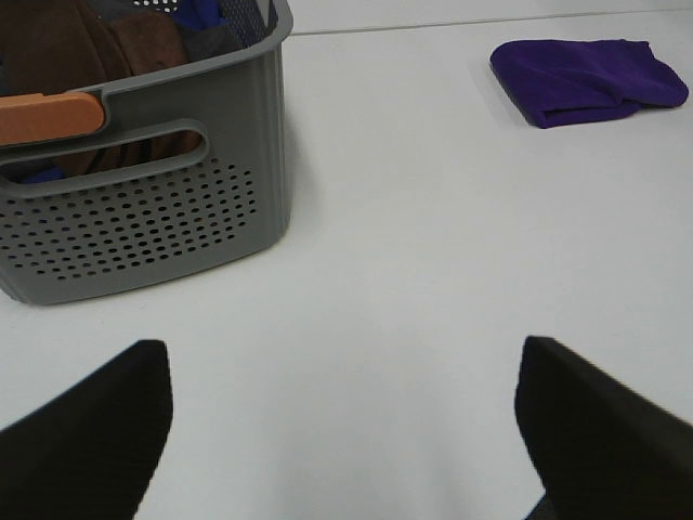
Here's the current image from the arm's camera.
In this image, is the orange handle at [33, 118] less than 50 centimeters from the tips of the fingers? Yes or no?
Yes.

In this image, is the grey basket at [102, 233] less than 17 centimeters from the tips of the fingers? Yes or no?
No.

